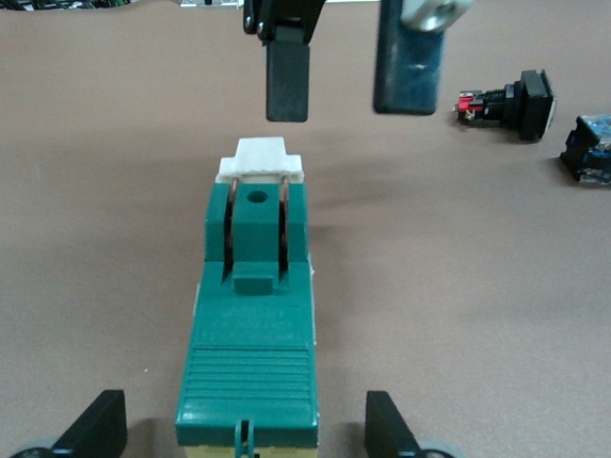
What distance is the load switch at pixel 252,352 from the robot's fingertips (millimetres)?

Around 40mm

